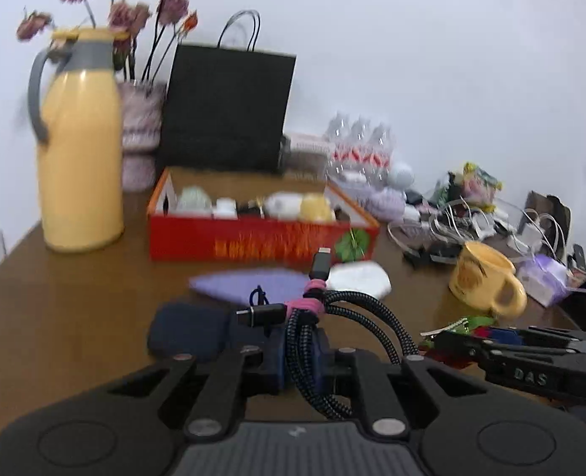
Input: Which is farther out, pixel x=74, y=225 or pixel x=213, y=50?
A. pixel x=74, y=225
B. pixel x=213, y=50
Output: B
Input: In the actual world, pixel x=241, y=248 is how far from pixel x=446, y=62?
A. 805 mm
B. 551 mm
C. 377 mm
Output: A
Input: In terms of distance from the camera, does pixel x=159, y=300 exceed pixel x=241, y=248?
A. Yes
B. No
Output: B
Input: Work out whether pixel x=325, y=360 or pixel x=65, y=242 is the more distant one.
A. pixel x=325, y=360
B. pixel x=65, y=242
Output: B
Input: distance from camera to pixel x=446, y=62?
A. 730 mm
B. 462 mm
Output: A
